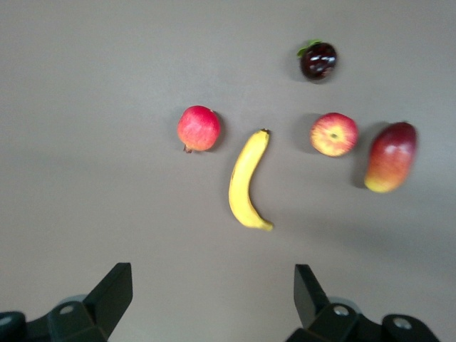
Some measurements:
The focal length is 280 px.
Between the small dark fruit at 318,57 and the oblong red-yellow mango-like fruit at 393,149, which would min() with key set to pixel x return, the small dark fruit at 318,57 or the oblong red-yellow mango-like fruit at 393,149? the small dark fruit
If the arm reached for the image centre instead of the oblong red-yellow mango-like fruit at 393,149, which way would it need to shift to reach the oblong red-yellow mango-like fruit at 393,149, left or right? right
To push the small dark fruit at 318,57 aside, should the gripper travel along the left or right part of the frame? right
